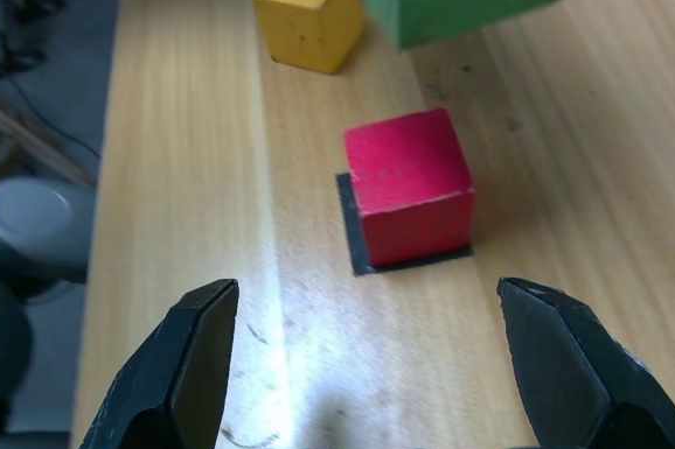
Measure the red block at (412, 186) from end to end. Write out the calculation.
Physical span ≈ 5.5 cm
Opposite edges: (396, 119), (430, 256)
Apparent span = √((430 − 396)² + (256 − 119)²) = 141 px
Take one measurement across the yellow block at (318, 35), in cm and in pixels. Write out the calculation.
Physical span ≈ 5.2 cm
Opposite edges: (264, 35), (360, 35)
Apparent span = 360 − 264 = 96 px
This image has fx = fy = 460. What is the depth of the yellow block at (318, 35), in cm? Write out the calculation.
Distance from the camera = focal length × physical span / apparent span = 460 × 5.2 / 96 = 24.9 cm
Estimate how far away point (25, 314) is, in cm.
41.9
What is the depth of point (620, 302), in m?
0.165
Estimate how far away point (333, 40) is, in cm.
23.2
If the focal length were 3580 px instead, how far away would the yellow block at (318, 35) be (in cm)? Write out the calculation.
Distance from the camera = focal length × physical span / apparent span = 3580 × 5.2 / 96 = 193.9 cm
